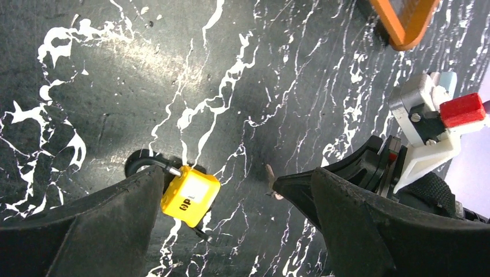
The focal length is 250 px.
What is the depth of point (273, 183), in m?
0.288
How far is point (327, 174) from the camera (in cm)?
12.4
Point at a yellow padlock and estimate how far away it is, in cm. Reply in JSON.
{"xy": [189, 195], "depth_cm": 21.8}
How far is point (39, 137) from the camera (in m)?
0.173
